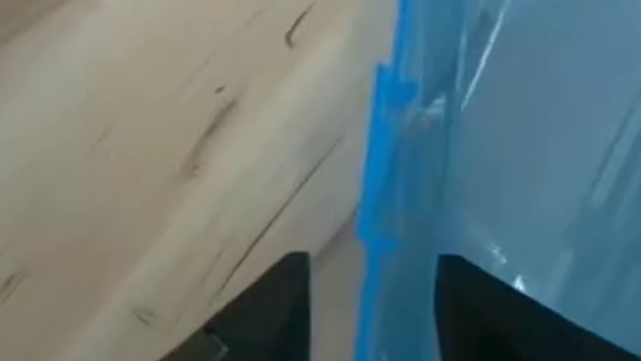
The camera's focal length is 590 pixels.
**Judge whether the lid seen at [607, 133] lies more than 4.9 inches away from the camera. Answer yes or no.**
yes

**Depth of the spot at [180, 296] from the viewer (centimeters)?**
13.4

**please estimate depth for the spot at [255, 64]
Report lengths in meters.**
0.144

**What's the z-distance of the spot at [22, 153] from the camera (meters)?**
0.127

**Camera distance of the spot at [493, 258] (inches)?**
6.1

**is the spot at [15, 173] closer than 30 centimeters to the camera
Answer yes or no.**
yes

